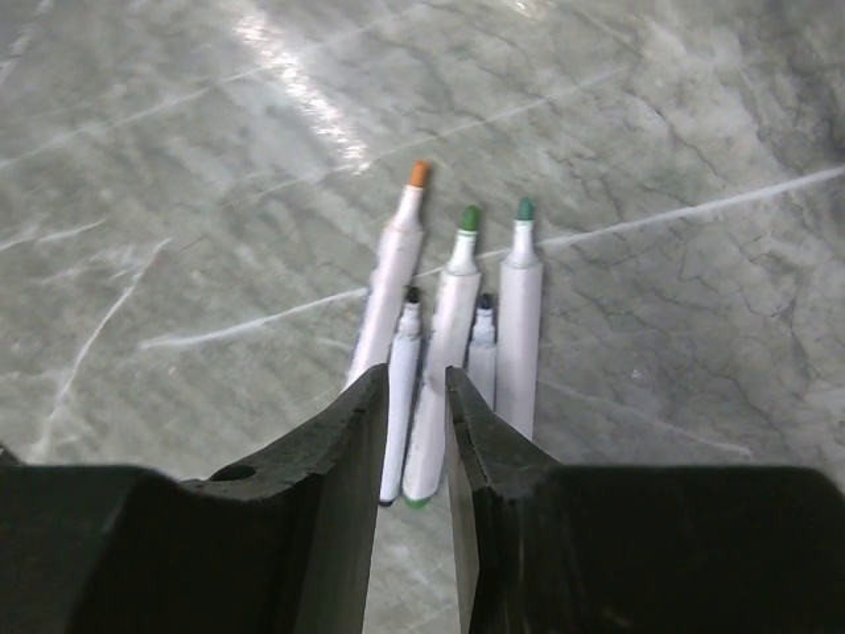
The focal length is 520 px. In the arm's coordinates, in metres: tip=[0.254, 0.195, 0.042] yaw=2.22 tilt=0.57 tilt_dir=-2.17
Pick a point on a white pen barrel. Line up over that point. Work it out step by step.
White pen barrel: at (520, 284)
Going straight down, the gripper lands at: (429, 350)
Gap right in the picture: about 0.028 m
Gap up in the picture: about 0.024 m
Picture right, in the arm's axes = (cos(yaw), sin(yaw)) = (cos(2.22), sin(2.22)) = (-0.605, 0.797)
Picture up, in the arm's axes = (-sin(yaw), cos(yaw)) = (-0.797, -0.605)
Move = gap right * picture right + gap up * picture up = 0.028 * (-0.605, 0.797) + 0.024 * (-0.797, -0.605) = (-0.036, 0.008) m
Goal = tip + move = (0.254, 0.195) + (-0.036, 0.008) = (0.218, 0.203) m
Distance to move = sqrt((-0.036)^2 + 0.008^2) = 0.037 m
Already lined up (within 0.02 m)? 0.037 >= 0.02, so no
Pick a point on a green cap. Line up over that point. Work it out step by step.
Green cap: at (526, 208)
Going straight down, the gripper lands at: (429, 350)
Gap right in the picture: about 0.028 m
Gap up in the picture: about 0.045 m
Picture right, in the arm's axes = (cos(yaw), sin(yaw)) = (cos(2.22), sin(2.22)) = (-0.605, 0.797)
Picture up, in the arm's axes = (-sin(yaw), cos(yaw)) = (-0.797, -0.605)
Move = gap right * picture right + gap up * picture up = 0.028 * (-0.605, 0.797) + 0.045 * (-0.797, -0.605) = (-0.053, -0.005) m
Goal = tip + move = (0.254, 0.195) + (-0.053, -0.005) = (0.201, 0.190) m
Distance to move = sqrt((-0.053)^2 + (-0.005)^2) = 0.053 m
Already lined up (within 0.02 m)? 0.053 >= 0.02, so no
